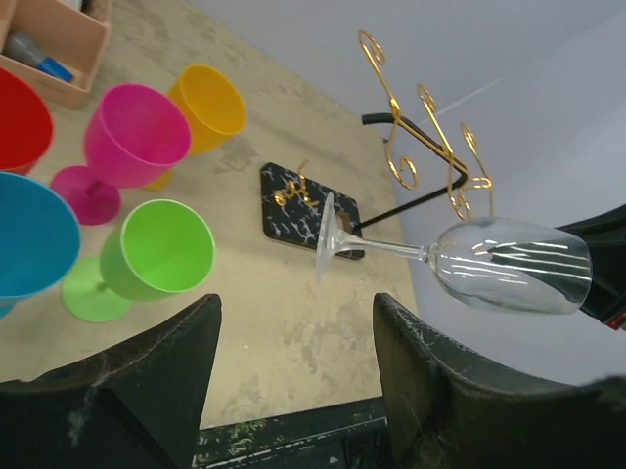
(1) camera distance: the point at (150,116) less than the point at (151,452)?
Solution: No
(2) From the point at (595,196), how far is the point at (151,452) in metres? Round it.
Solution: 0.91 m
(3) Estimate the camera's range to the point at (595,196). Measure in metres. Round it.
Solution: 0.76 m
(4) What's the distance from my viewpoint to the point at (516,285) in metres? Round it.
Solution: 0.25 m
(5) Am I right that the point at (481,135) is closer to the camera than the point at (129,126), or not?
Solution: No
(6) Report the depth value at the point at (356,300). Measure in metres. Round it.
Solution: 0.77 m
(7) how far away is the point at (150,116) from the point at (516,285)
Measure in metres. Round it.
Solution: 0.36 m
